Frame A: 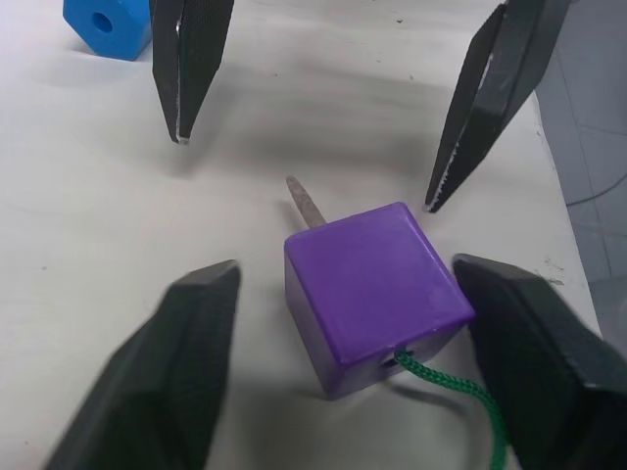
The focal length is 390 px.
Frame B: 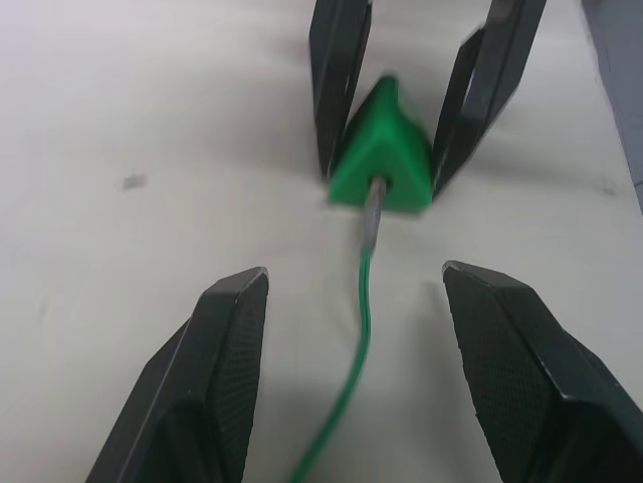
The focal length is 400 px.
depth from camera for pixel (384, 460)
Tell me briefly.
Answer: About 8.2 centimeters.
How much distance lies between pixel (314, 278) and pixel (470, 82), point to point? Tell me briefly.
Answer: 6.4 centimeters
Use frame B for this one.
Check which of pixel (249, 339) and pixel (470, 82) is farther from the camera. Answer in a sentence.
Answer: The farther one is pixel (470, 82).
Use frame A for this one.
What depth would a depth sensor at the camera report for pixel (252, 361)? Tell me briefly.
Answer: Around 9.5 centimeters.
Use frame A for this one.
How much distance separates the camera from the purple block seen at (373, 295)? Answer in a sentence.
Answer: The depth is 8.2 centimeters.
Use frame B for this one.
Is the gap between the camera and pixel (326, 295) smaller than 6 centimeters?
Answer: no
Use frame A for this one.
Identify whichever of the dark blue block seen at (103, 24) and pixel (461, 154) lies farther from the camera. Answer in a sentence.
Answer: The dark blue block seen at (103, 24) is the more distant one.
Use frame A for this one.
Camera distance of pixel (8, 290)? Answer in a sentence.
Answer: The depth is 10.2 centimeters.
